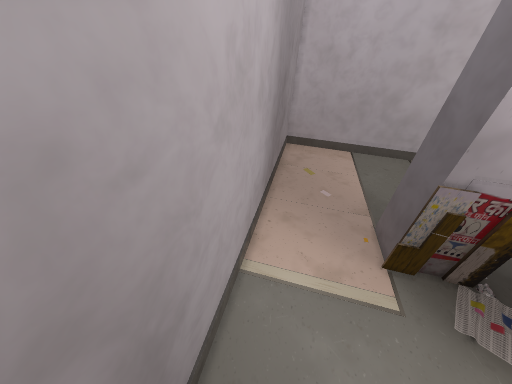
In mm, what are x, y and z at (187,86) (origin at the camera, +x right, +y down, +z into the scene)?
(-122, -188, 353)

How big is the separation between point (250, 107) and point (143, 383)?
32.02 inches

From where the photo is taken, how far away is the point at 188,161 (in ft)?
1.319

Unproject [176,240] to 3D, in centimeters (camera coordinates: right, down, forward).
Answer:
(-16.6, 10.1, 41.4)

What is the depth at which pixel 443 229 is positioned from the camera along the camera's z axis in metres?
0.906

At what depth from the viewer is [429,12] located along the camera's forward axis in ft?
5.517

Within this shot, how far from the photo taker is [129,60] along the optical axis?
0.235 metres

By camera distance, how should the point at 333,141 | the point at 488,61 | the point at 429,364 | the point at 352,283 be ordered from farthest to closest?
the point at 333,141
the point at 352,283
the point at 429,364
the point at 488,61

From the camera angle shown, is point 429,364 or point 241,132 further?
point 429,364

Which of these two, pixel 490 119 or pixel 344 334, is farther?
pixel 344 334

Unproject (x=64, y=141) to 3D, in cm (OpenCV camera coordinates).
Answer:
(-18.0, -4.7, 18.6)

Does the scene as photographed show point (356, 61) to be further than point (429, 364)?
Yes

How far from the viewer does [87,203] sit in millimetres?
218

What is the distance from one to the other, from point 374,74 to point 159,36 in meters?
2.388

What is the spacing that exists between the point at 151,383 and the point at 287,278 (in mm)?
744

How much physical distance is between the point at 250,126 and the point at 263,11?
15.12 inches

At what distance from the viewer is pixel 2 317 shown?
16.7 centimetres

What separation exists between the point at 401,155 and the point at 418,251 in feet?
5.801

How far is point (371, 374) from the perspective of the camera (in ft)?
2.467

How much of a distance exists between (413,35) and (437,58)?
0.313m

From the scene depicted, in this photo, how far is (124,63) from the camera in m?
0.230

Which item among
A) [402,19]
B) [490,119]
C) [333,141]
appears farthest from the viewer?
[333,141]

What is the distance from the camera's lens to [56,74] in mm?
172
